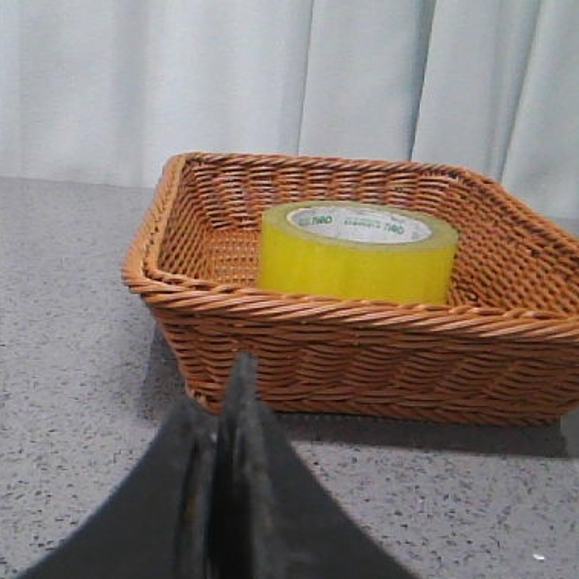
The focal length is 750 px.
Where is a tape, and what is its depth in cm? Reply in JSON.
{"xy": [325, 248], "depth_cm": 38.5}
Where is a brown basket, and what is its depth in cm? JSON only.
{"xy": [547, 319], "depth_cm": 29.9}
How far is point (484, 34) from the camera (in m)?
0.726
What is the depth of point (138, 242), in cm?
35.4
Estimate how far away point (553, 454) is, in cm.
33.0
